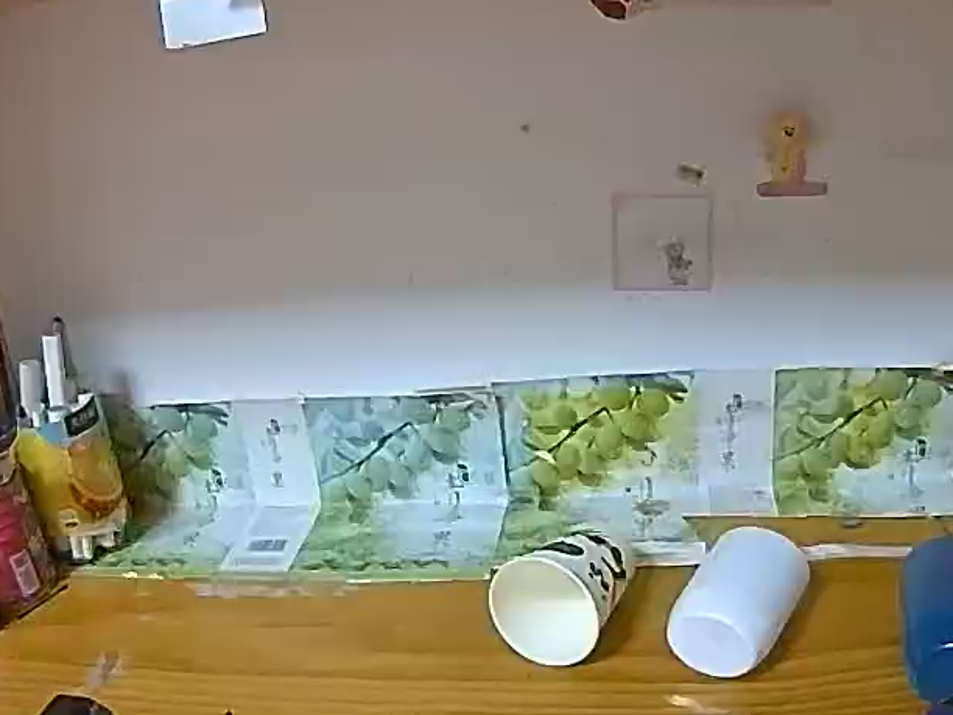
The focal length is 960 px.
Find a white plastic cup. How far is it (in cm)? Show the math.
Pixel: (727, 616)
Endpoints: (695, 574), (780, 629)
Apparent span = √((780 − 695)² + (629 − 574)²) = 101 px
Actual span ≈ 6.0 cm
Distance = focal length × actual span ÷ apparent span = 960 × 6.0 ÷ 101 = 57.0 cm
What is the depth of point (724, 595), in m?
0.53
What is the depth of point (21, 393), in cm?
67.6
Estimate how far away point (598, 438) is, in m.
0.73
